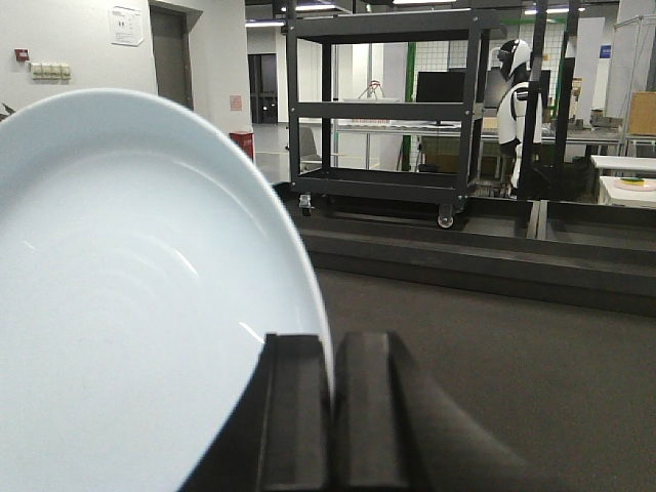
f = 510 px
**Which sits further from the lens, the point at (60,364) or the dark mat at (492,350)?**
the dark mat at (492,350)

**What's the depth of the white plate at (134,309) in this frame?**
roughly 16.5 cm

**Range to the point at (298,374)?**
roughly 9.4 cm

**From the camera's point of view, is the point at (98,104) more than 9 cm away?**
yes

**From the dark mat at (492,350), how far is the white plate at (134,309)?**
roughly 74.9 cm

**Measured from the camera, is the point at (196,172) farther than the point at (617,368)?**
no

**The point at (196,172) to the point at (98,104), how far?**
roughly 3.9 cm

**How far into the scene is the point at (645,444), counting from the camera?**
roughly 61.0 cm

